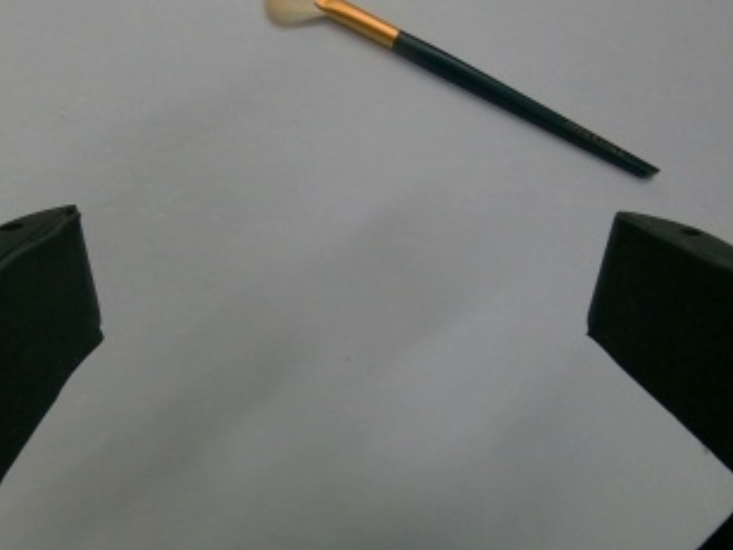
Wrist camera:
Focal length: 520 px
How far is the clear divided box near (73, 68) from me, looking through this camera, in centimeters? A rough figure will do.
not in frame
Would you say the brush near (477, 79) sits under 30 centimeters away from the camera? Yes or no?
yes
